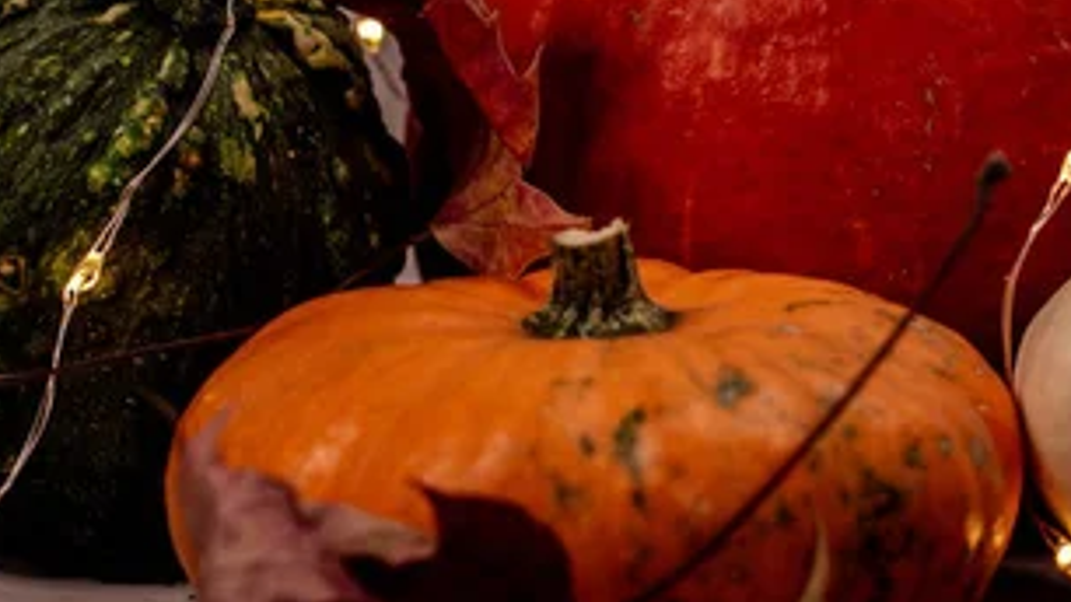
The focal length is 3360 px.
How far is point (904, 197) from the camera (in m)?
0.617
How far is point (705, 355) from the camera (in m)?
0.526
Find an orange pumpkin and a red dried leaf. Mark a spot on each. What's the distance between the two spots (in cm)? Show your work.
Orange pumpkin: pixel (652, 442), depth ≈ 50.9 cm
Red dried leaf: pixel (449, 85), depth ≈ 63.9 cm
Difference in the image plane ≈ 6.8 cm
Depth difference = 63.9 - 50.9 = 13.0 cm
Distance = √(difference in the image plane² + depth difference²) = √(6.8² + 13.0²) = 14.7 cm
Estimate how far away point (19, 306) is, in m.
0.589
